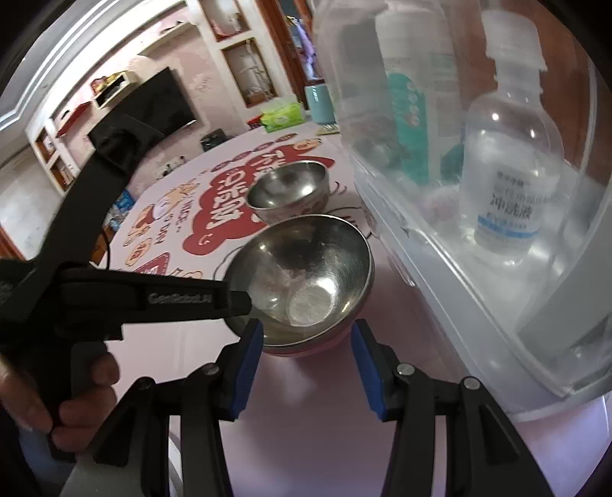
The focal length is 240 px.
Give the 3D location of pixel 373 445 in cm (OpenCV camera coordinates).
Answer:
(4.7, 13.0, 12.5)

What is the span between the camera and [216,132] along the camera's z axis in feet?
5.343

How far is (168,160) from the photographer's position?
71.46 inches

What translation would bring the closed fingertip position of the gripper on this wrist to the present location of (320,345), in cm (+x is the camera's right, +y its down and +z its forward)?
(0.7, 1.2, 0.4)

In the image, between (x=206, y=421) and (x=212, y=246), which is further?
(x=212, y=246)

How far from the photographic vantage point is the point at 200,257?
33.3 cm

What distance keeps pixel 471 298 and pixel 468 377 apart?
0.107 ft

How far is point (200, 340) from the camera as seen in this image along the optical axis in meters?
0.232

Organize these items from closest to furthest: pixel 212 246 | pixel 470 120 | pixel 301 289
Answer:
pixel 470 120 → pixel 301 289 → pixel 212 246

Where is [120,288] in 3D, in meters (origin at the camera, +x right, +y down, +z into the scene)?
(-0.066, 0.009, 0.063)

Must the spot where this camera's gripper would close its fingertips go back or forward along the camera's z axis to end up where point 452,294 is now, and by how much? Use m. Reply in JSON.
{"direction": "back", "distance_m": 0.049}

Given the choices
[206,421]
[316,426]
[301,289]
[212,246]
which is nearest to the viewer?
[206,421]

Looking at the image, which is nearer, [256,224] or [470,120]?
[470,120]

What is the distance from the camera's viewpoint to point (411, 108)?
0.400 ft

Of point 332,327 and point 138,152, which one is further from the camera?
point 332,327

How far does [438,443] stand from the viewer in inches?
4.29

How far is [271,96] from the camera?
5.144 ft

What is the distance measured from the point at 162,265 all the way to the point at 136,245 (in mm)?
210

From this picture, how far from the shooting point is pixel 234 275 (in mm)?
189

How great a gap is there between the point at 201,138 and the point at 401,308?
223.0 cm

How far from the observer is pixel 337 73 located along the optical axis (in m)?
0.142

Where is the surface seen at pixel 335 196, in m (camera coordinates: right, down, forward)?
(0.040, -0.097, 0.327)

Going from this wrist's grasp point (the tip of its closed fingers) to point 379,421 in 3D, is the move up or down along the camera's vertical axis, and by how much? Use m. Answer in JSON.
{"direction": "down", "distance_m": 0.079}

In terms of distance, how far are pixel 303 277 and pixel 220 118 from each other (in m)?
2.098

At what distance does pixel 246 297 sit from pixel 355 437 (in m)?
0.135

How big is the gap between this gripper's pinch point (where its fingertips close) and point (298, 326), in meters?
0.063

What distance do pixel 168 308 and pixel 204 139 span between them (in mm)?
2050
